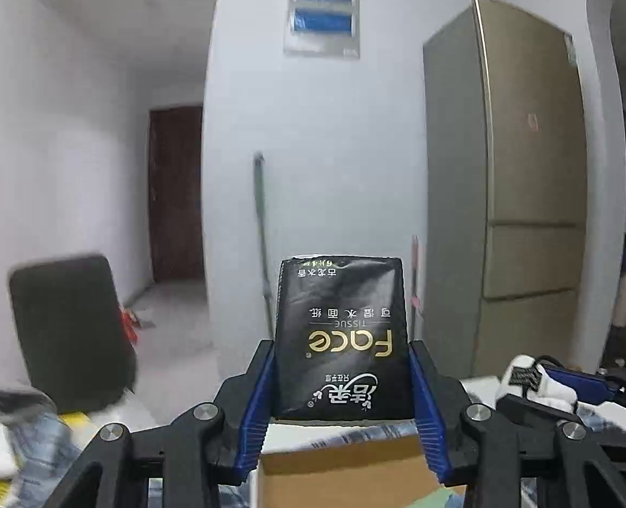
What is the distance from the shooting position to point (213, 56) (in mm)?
1176

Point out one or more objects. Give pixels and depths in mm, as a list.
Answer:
- black tissue pack [343, 336]: 109 mm
- open cardboard box [343, 476]: 302 mm

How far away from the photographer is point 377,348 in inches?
4.18

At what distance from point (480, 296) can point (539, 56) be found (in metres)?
0.919

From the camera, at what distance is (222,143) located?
1250 millimetres

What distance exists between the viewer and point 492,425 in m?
0.064

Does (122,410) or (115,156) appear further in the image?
(115,156)

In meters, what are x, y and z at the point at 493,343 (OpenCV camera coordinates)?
(0.622, 0.313, 1.002)

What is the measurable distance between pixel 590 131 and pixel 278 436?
1716 mm

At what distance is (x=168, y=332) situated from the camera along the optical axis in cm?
250.0

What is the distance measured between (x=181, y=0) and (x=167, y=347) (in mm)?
2514

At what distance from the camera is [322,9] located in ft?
3.880

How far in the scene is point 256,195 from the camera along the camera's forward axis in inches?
50.69

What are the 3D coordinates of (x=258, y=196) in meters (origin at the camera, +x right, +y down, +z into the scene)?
(-0.217, -0.224, 1.284)

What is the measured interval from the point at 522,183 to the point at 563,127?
328 mm

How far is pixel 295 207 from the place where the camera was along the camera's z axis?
132.7cm

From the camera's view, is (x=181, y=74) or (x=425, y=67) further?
(x=181, y=74)

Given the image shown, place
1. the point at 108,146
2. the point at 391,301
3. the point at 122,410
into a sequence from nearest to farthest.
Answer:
the point at 391,301
the point at 122,410
the point at 108,146
